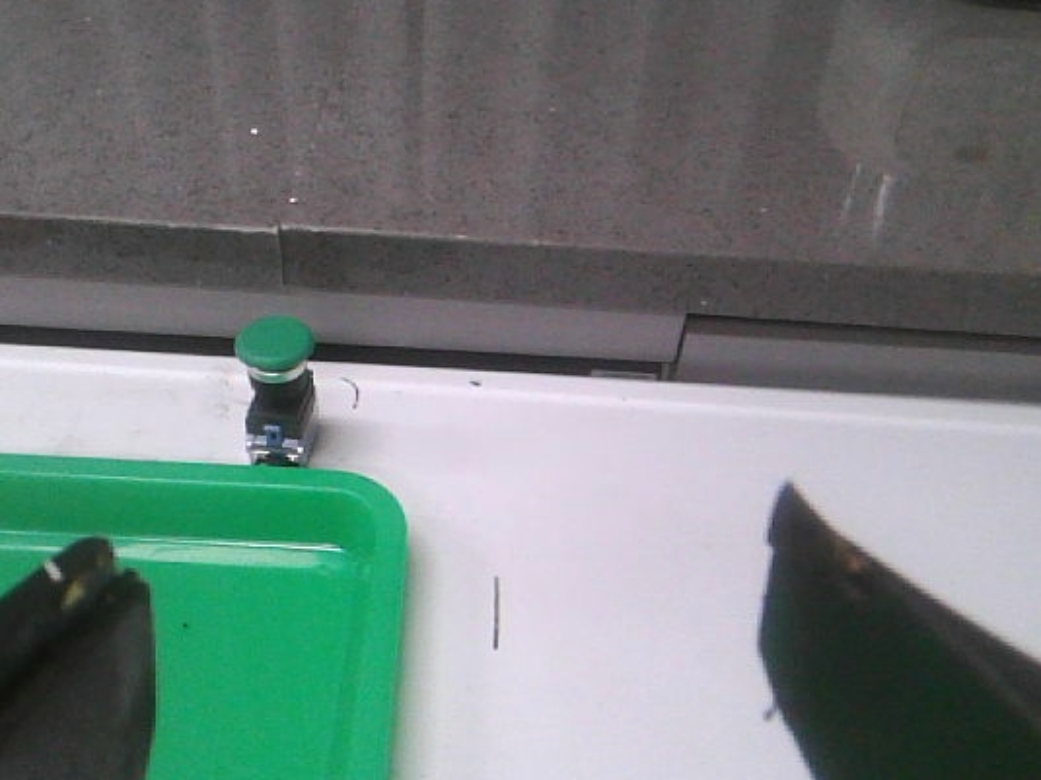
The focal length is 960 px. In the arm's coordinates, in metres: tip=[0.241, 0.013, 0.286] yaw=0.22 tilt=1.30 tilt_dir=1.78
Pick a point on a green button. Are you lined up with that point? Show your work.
Green button: at (273, 345)
Where the gripper would land, going straight down: below the image
Error right in the image ≈ -0.080 m
Error up in the image ≈ 0.297 m
Image right, in the arm's axes = (cos(yaw), sin(yaw)) = (cos(0.22), sin(0.22)) = (0.976, 0.218)
Image up, in the arm's axes = (-sin(yaw), cos(yaw)) = (-0.218, 0.976)
Move = error right × image right + error up × image up = -0.080 × (0.976, 0.218) + 0.297 × (-0.218, 0.976) = (-0.143, 0.272) m
Goal = tip + move = (0.241, 0.013) + (-0.143, 0.272) = (0.098, 0.285) m
Distance to move = √((-0.143)² + 0.272²) = 0.307 m
Lined up (within 0.02 m)? 0.307 ≥ 0.02, so no
